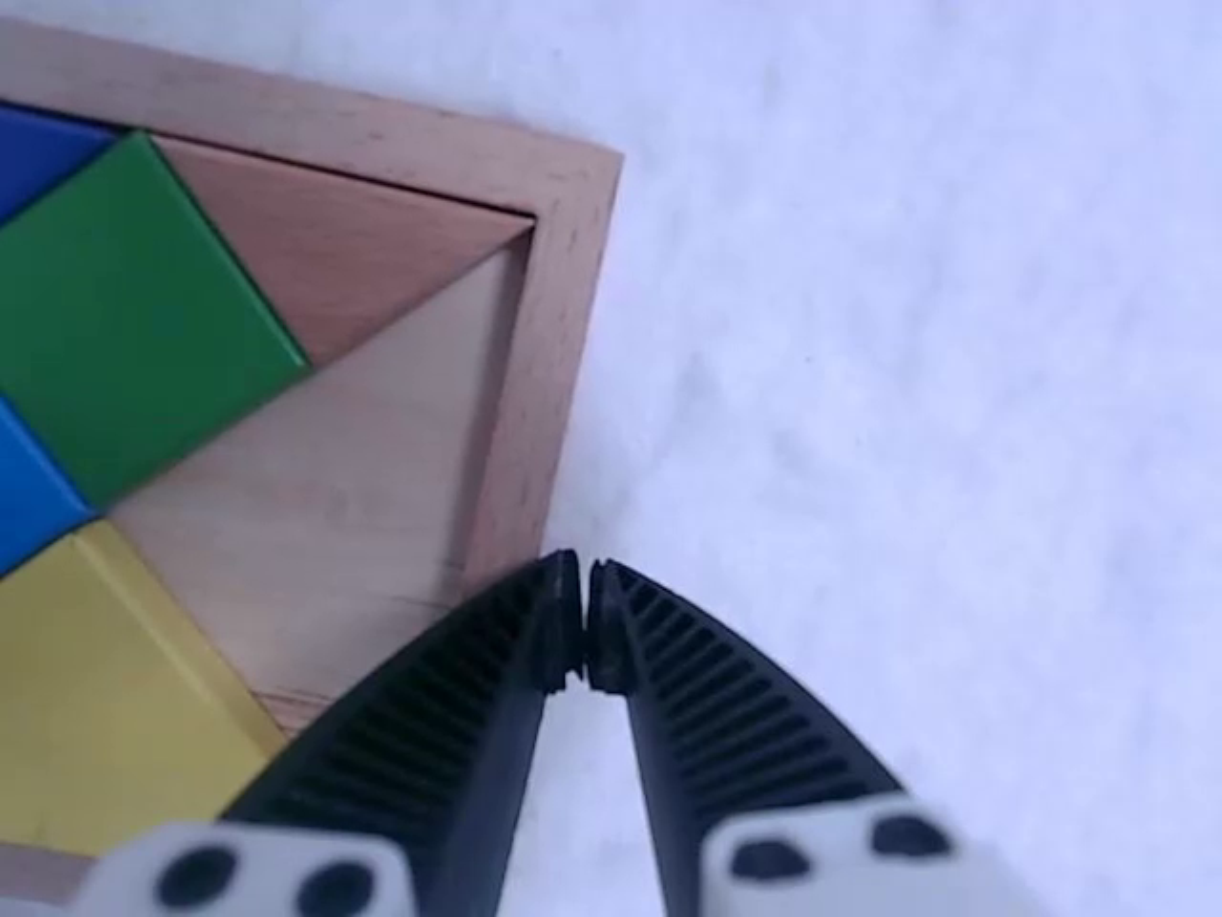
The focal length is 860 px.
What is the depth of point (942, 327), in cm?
13.0
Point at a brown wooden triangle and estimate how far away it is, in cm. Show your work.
Pixel: (354, 239)
Edges: (305, 351), (344, 176)
Apparent span = √((344 − 305)² + (351 − 176)²) = 179 px
Physical span ≈ 2.4 cm
Distance = focal length × physical span / apparent span = 860 × 2.4 / 179 = 11.5 cm
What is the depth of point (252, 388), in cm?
11.6
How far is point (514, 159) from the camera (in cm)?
11.6
